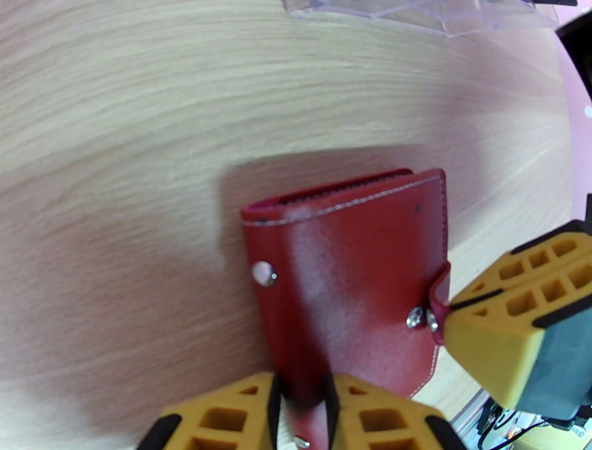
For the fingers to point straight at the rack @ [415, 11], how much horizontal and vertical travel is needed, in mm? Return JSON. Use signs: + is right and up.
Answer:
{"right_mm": 52, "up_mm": 125}
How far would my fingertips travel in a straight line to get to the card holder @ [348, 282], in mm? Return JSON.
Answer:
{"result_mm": 36}
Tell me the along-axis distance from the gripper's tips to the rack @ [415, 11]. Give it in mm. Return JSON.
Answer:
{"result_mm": 82}
